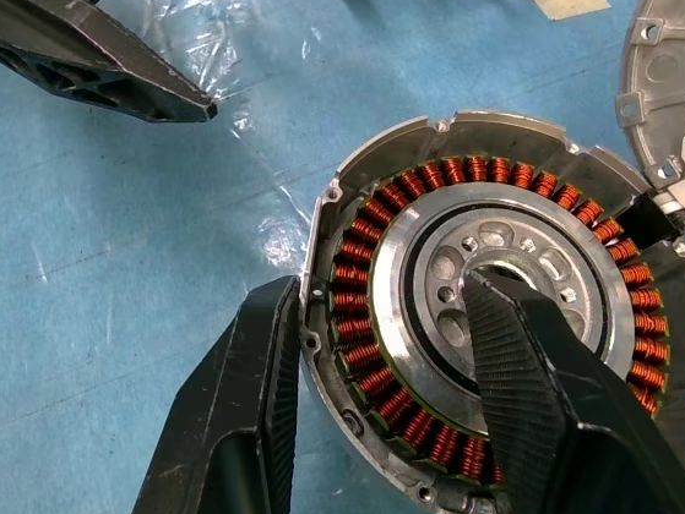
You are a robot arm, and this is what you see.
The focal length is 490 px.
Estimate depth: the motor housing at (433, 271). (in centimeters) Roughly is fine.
11 cm
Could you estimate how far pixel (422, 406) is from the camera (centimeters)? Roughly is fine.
10 cm
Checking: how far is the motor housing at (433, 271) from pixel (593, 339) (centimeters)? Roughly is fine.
3 cm
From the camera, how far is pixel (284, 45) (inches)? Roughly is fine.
7 in
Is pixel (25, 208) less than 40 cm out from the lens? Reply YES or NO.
YES
